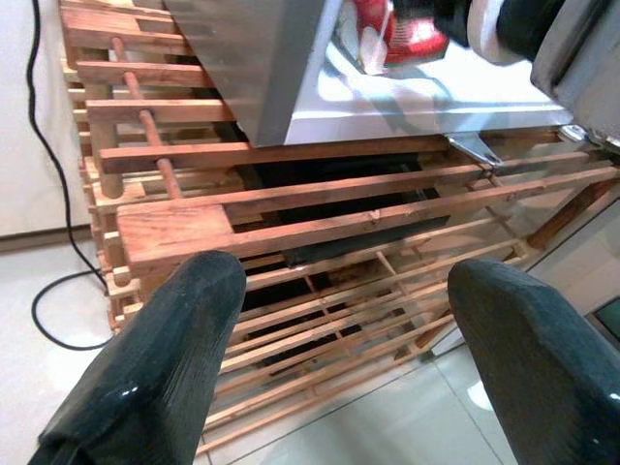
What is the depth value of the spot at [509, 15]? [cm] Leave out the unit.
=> 16
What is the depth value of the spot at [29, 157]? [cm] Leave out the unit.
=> 62
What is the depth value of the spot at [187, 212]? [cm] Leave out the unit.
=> 18
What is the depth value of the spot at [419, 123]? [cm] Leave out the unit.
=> 29
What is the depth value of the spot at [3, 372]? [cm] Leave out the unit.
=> 68
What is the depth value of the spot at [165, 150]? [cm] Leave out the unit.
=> 21
